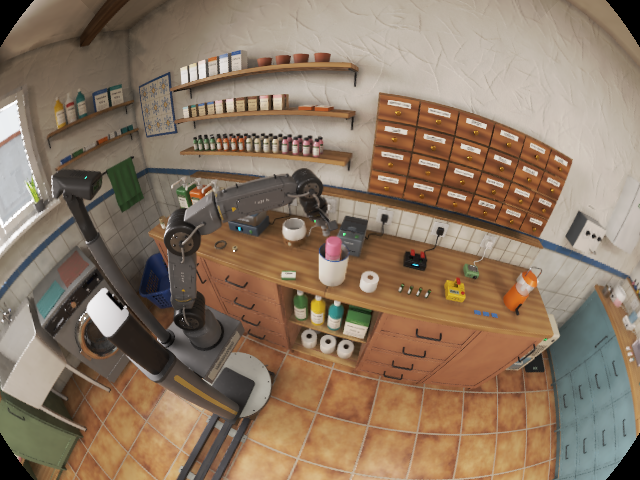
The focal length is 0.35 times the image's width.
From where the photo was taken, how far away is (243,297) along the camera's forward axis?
1194mm

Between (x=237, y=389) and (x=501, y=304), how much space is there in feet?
4.832

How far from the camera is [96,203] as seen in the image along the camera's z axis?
3.981ft

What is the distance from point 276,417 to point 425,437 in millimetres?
1001

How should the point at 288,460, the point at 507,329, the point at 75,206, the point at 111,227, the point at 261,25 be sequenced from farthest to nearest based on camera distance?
the point at 111,227 → the point at 288,460 → the point at 261,25 → the point at 507,329 → the point at 75,206

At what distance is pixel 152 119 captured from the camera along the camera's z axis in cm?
129.9

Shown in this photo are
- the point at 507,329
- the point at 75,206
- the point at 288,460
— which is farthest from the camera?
the point at 288,460

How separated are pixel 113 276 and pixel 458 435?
2.049 meters

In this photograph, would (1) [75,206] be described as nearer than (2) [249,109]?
Yes

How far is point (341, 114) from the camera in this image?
82.9 cm

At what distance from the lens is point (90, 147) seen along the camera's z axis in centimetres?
94.1

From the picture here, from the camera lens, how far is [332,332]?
1.186m

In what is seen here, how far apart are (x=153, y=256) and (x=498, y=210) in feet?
9.082

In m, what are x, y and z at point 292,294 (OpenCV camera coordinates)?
(-0.152, 0.302, 1.216)

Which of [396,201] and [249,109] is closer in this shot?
[249,109]

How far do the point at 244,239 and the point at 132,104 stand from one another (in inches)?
69.31

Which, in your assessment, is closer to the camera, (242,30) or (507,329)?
(507,329)

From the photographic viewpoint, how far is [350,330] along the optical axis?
1.135 m

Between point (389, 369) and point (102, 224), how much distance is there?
252.5cm

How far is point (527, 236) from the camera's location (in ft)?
3.073

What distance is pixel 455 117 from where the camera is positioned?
667 millimetres

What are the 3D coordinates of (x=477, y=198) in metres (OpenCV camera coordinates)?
(0.696, -0.183, 0.815)

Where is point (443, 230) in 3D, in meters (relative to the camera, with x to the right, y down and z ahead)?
(0.638, -0.049, 1.043)
